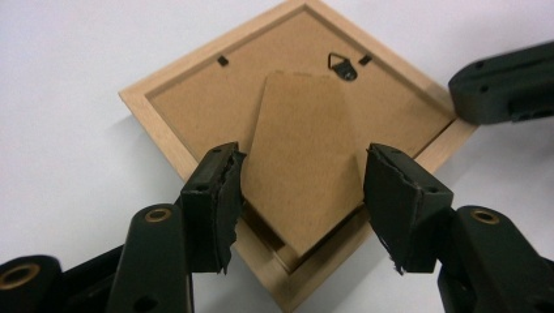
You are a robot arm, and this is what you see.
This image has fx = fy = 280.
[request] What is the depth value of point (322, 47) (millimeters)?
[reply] 152 millimeters
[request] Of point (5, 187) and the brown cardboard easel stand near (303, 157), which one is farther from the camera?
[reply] point (5, 187)
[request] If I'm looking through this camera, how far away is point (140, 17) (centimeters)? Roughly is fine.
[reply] 20 centimeters
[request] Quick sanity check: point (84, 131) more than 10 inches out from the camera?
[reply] no
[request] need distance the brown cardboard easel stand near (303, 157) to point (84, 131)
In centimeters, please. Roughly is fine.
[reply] 13 centimeters
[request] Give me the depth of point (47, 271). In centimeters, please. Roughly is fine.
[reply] 5 centimeters
